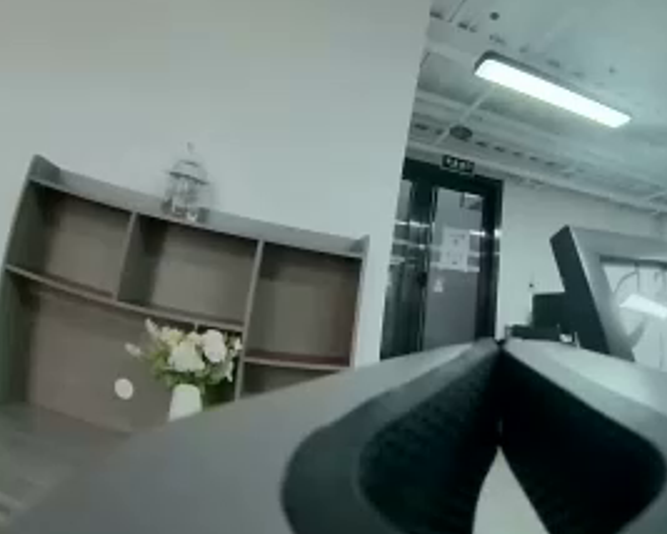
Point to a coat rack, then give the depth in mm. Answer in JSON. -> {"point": null, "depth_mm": null}
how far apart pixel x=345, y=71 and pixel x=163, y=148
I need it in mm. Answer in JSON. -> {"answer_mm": 598}
